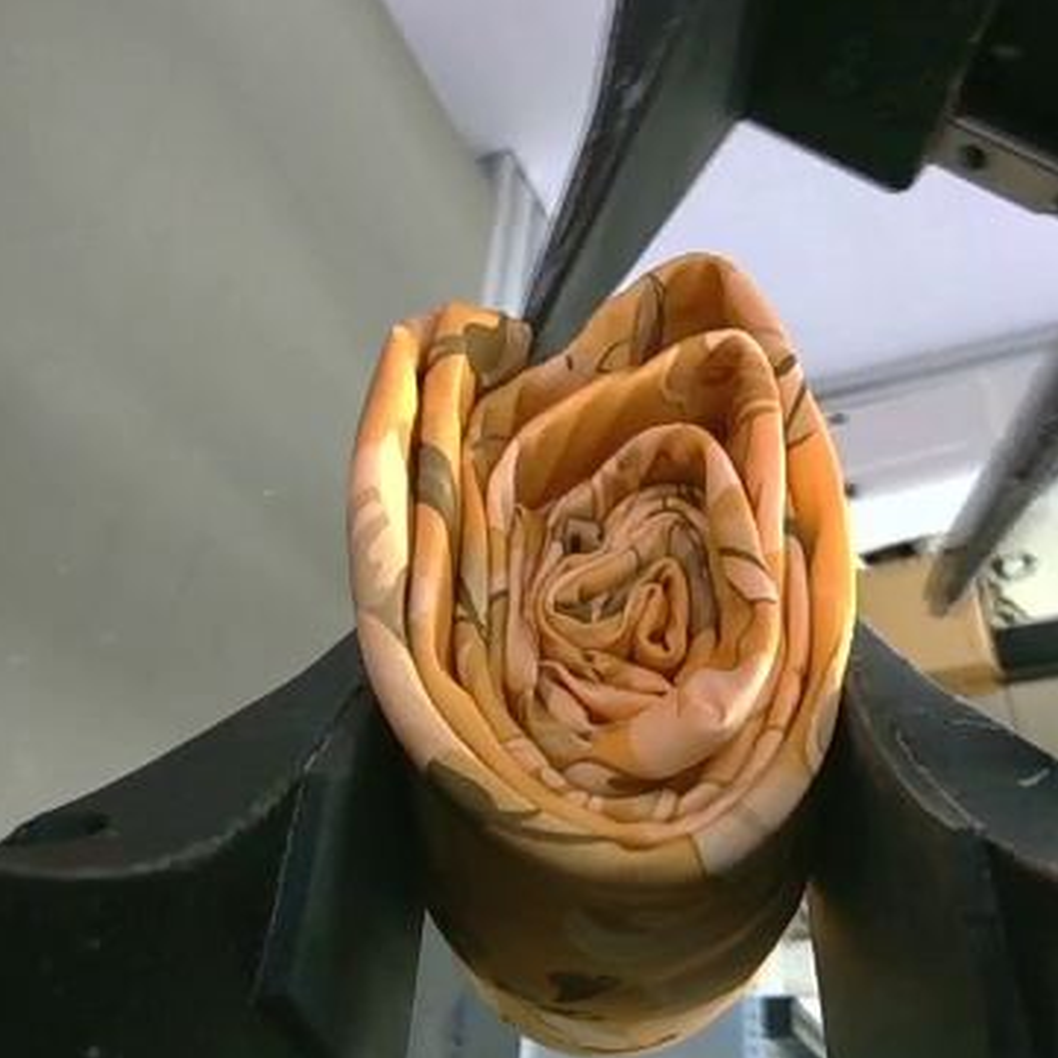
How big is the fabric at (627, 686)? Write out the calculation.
Physical span ≈ 7.3 cm
Edge pixels: (559, 358), (698, 1027)
Span in the image = sqrt((698 - 559)^2 + (1027 - 358)^2) = 683 px
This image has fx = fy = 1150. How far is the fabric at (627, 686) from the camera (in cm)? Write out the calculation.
Depth = focal length * physical span / span in the image = 1150 * 7.3 / 683 = 12.3 cm
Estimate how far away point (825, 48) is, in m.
0.200
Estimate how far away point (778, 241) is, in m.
0.760
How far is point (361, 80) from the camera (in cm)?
58.3
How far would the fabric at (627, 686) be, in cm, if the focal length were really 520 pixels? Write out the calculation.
Depth = focal length * physical span / span in the image = 520 * 7.3 / 683 = 5.6 cm
